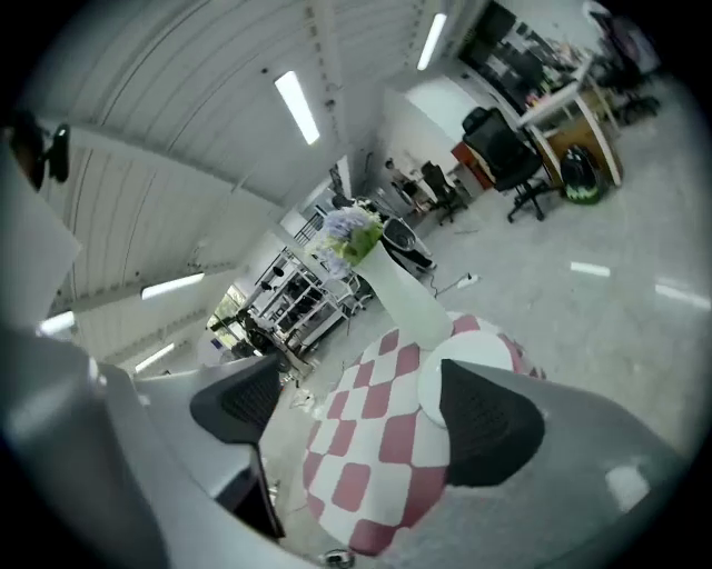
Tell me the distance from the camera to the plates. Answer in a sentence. From the look of it, the plates are 0.22 m from the camera.
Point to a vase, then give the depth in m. (x=408, y=292), 0.29 m
